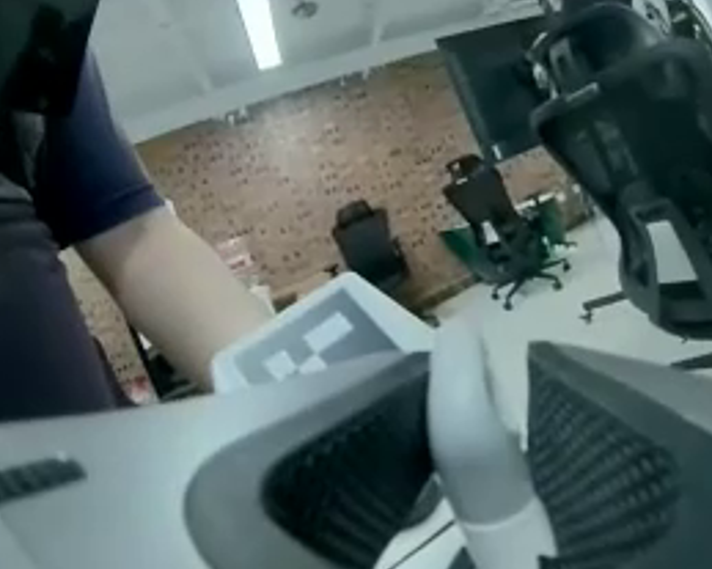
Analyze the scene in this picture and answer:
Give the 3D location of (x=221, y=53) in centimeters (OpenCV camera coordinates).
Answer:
(-131.6, -194.2, 339.0)

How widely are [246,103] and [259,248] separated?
1.379m

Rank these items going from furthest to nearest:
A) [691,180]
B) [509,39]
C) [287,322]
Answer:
1. [509,39]
2. [691,180]
3. [287,322]

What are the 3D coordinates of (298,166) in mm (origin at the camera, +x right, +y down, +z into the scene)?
(-573, -1076, 3903)

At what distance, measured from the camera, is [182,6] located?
255.1cm

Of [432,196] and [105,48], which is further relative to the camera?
[432,196]

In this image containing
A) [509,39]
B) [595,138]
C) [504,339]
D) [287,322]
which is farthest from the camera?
[504,339]

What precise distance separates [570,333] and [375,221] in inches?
77.64

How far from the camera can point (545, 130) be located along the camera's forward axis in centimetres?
93.6

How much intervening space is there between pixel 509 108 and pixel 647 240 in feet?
3.941

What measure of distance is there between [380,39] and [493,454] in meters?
4.475

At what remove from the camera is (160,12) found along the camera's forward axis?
2304mm

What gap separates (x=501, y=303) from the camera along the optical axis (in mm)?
3149

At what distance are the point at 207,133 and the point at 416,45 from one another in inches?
91.08

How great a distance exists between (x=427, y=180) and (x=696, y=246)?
3.413 metres

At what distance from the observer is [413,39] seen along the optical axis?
385.7 centimetres

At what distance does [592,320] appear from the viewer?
6.885 feet

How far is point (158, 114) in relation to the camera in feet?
12.342

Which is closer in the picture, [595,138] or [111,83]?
[595,138]

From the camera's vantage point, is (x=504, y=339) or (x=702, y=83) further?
(x=504, y=339)

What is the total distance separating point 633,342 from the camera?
65.76 inches

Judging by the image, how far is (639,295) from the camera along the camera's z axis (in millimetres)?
955

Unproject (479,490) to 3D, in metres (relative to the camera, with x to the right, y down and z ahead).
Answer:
(0.028, 0.053, 0.104)
